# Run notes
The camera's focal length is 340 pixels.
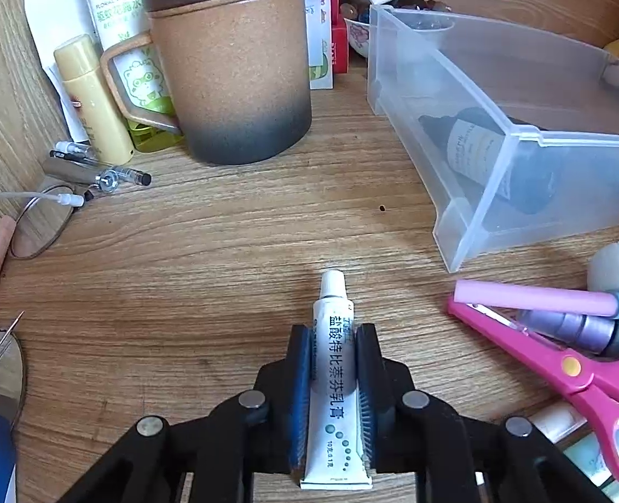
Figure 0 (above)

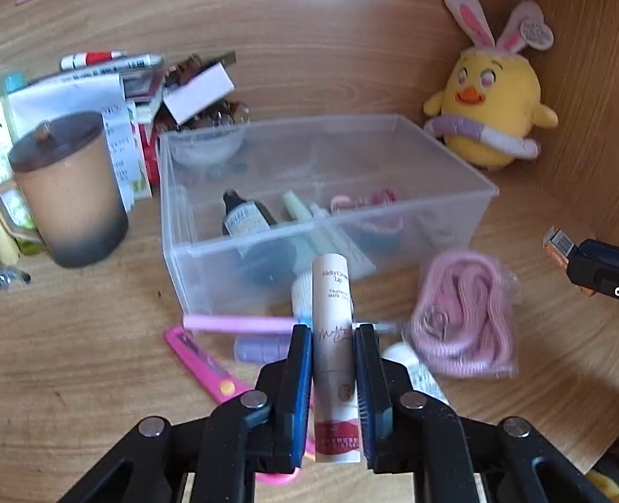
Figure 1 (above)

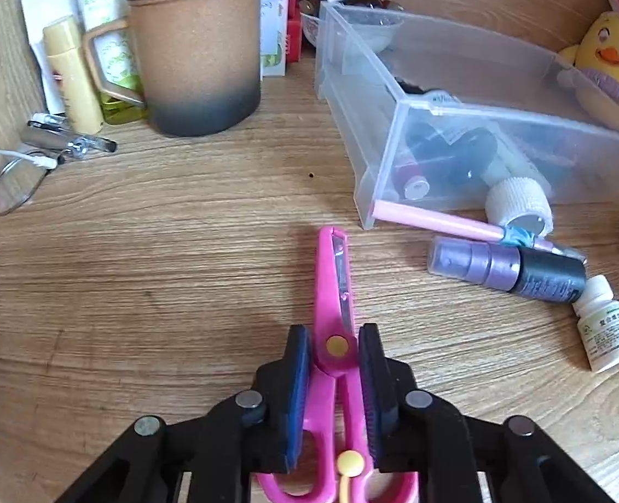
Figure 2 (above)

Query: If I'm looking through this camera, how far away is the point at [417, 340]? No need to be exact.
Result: 14cm
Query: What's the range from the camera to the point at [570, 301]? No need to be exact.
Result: 14cm
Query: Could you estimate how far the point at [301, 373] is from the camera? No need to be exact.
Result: 9cm
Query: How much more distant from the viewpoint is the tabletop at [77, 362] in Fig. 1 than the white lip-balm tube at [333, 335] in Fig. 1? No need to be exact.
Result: 7cm
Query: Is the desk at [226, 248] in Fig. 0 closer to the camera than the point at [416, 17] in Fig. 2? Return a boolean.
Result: true
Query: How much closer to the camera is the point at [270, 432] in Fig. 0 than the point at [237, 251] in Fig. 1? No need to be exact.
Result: 11cm
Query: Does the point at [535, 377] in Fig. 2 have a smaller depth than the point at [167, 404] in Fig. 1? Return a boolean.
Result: true
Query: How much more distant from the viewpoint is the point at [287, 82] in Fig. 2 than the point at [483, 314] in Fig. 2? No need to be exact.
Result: 12cm
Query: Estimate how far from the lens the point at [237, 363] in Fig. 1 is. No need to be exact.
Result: 21cm
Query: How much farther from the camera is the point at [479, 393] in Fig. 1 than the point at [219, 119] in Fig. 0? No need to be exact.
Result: 3cm
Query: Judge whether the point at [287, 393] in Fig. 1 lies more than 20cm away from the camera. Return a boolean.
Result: false
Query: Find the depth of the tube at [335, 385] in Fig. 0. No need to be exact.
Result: 10cm
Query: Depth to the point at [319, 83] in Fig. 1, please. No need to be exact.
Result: 42cm
